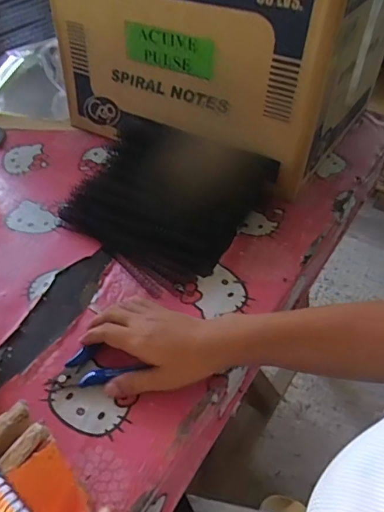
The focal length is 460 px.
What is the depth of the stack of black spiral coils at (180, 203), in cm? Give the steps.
Edge pixels: (221, 144), (139, 266)
Real size ≈ 19.4 cm
Apparent size = √((221 − 139)² + (266 − 144)²) = 147 px
Depth = focal length × real size / apparent size = 460 × 19.4 / 147 = 60.7 cm
